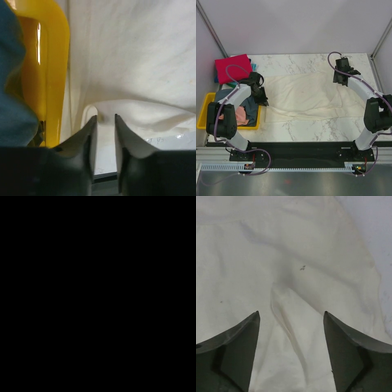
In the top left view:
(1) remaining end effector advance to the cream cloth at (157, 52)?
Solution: 77 millimeters
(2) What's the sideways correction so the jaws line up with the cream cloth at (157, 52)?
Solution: Right by 60 millimeters
